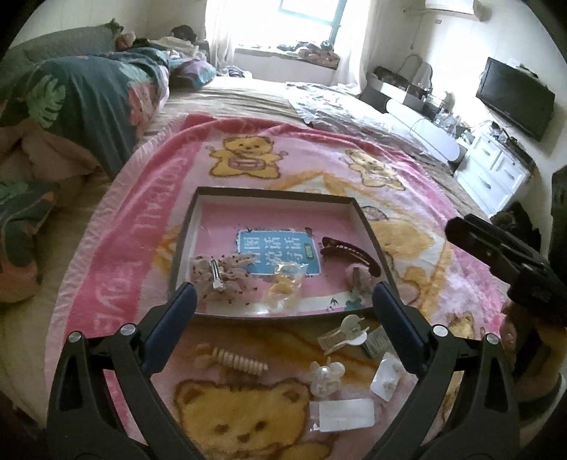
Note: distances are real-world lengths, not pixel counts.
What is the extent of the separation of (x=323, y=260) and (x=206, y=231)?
191mm

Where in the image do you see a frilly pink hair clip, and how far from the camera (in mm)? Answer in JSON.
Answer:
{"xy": [220, 271], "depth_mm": 258}

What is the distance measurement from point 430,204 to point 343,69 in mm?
2550

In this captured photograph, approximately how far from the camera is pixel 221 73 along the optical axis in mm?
1813

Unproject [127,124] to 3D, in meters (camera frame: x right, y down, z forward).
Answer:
(-0.330, -0.215, 0.340)

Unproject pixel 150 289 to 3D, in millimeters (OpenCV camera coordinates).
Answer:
(-179, 87, 247)

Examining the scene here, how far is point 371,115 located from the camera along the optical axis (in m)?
1.182

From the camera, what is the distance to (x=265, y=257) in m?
0.319

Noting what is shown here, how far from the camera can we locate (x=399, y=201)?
51.7 cm

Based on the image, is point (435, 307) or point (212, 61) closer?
point (435, 307)

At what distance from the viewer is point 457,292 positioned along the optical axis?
0.336 metres

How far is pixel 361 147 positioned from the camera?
70.8cm

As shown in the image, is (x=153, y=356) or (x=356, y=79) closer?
(x=153, y=356)

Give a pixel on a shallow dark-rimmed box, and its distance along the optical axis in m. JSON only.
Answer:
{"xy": [366, 228], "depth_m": 0.369}

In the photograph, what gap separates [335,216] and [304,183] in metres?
0.112

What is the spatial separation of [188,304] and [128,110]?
45.9 cm

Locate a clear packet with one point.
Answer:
(346, 414)

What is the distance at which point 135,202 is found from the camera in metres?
0.344

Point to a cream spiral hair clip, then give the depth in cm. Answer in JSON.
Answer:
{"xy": [241, 364], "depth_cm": 19.7}

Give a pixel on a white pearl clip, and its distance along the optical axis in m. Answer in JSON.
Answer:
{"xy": [324, 379], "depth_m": 0.184}

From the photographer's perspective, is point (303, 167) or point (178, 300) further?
point (303, 167)

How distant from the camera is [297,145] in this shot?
0.608 metres

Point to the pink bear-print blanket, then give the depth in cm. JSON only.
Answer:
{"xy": [149, 198], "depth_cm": 35.9}
